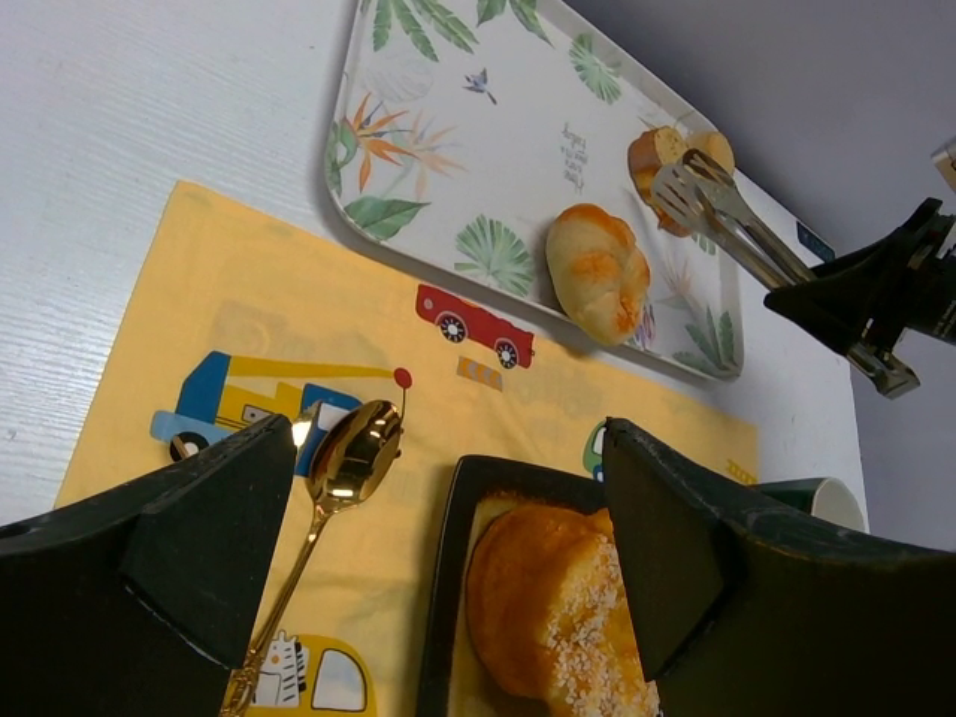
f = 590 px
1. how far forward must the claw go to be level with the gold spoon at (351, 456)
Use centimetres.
7.3
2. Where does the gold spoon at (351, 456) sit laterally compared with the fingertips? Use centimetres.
left 5.5
